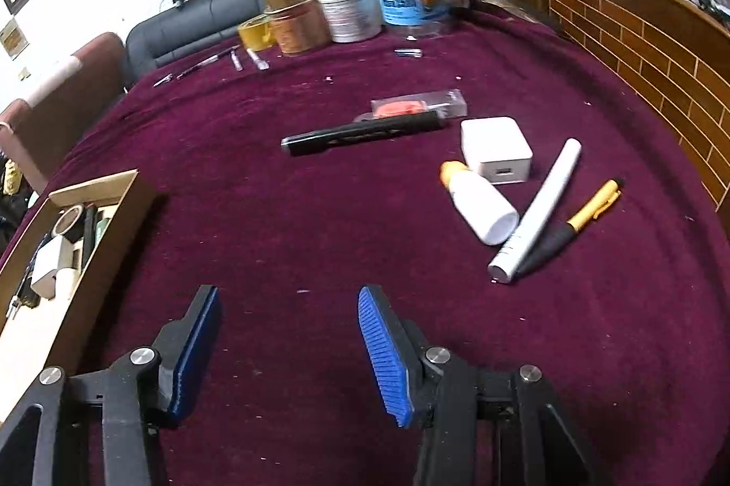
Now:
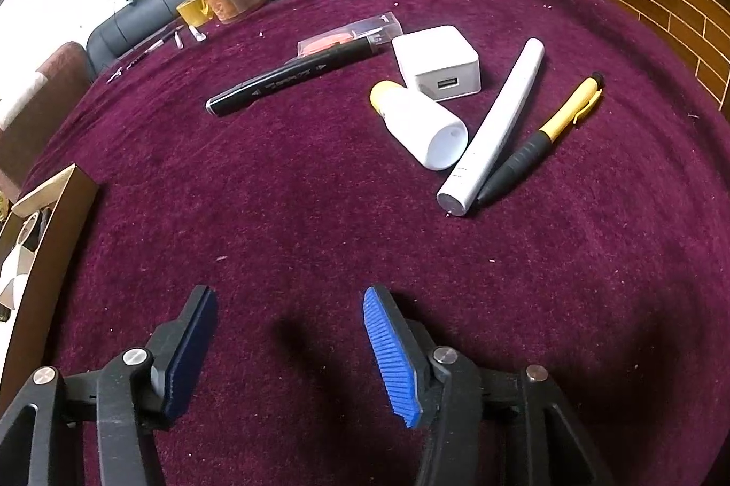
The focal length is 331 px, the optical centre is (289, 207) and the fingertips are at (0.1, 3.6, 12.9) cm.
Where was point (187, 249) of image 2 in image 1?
[267, 278]
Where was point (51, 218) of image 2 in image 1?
[108, 219]
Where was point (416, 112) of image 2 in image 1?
[481, 197]
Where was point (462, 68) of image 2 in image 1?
[518, 161]
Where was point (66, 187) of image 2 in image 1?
[128, 191]
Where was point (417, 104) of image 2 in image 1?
[481, 189]
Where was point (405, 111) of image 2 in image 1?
[473, 194]
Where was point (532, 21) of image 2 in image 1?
[574, 119]
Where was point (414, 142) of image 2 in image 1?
[477, 222]
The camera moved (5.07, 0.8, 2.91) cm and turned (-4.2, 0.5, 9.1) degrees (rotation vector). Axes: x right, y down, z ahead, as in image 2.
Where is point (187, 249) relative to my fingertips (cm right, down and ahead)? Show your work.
Same point in image 1: (267, 278)
Lens distortion: small
With the camera's turn undone = (267, 278) rotated by (4.2, -0.5, -9.1) degrees = (274, 256)
Parallax in x = 274 − 187 = 87 px
Pixels from centre = 274 − 289 = -15 px
Depth = (focal length × move right − pixels from centre × move ahead) / parallax = (331 × 5.07 − (-15) × 2.91) / 87 = (1678.17 − (-43.65)) / 87 = 1721.82 / 87 = 19.8 cm
Right of the camera ≈ -6.3 cm
Down from the camera ≈ 2.6 cm
Offset = (right, down, depth) − fingertips = (-6.3, 2.6, 19.8) − (0.1, 3.6, 12.9) = (-6.4, -1.0, 6.9) cm
Between the fingers? no
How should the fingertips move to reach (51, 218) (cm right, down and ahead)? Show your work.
Same point in image 1: (108, 219)
Lens distortion: too large to triangulate
Depth by eye ≈ 23.3 cm
Right of the camera ≈ -20.8 cm
Down from the camera ≈ 1.0 cm
Offset = (right, down, depth) − fingertips = (-20.8, 1.0, 23.3) − (0.1, 3.6, 12.9) = (-20.9, -2.6, 10.4) cm
Between the fingers? no
